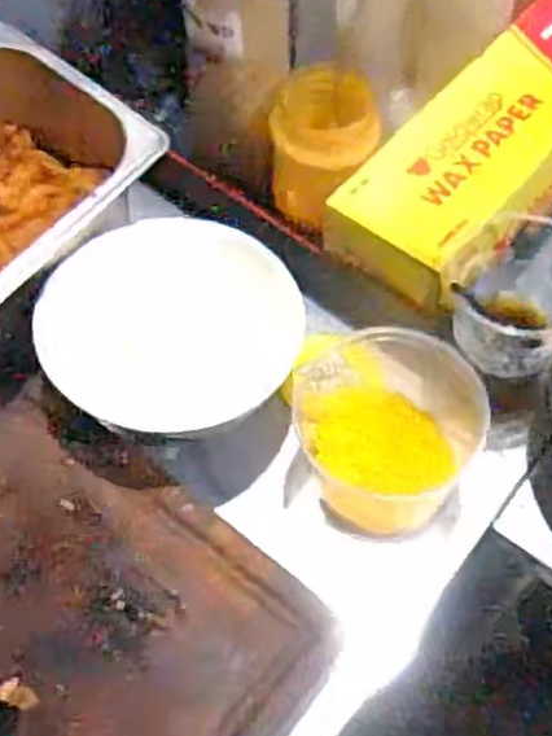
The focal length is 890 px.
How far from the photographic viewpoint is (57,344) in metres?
0.57

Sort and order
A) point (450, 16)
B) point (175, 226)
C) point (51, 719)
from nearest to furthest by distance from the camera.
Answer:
point (51, 719) → point (175, 226) → point (450, 16)

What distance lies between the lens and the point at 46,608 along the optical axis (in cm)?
55.4

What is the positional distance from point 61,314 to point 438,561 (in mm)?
302

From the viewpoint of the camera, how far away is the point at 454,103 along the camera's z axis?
0.65m

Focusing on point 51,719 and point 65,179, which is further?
point 65,179

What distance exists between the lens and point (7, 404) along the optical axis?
0.61 m

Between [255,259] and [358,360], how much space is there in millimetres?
112

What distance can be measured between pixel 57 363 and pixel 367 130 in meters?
0.27

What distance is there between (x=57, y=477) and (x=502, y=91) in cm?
41.9

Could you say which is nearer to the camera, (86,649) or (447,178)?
(86,649)

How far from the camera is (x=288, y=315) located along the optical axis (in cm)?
60.2

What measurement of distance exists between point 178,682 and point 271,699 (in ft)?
0.19

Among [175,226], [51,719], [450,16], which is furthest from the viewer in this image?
[450,16]

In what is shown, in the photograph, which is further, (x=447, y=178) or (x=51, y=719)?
(x=447, y=178)

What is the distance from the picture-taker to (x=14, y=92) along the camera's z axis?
68.7 centimetres

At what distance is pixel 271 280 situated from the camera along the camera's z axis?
611 mm

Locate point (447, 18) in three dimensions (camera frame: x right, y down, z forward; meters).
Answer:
(0.131, -0.268, 0.687)

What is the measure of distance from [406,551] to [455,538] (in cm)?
3.5

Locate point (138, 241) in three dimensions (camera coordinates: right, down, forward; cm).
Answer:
(-9.4, -8.5, 60.4)

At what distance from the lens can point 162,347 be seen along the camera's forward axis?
23.09 inches

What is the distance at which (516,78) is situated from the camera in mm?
660

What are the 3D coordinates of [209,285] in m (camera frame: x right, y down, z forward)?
(-0.046, -0.056, 0.607)
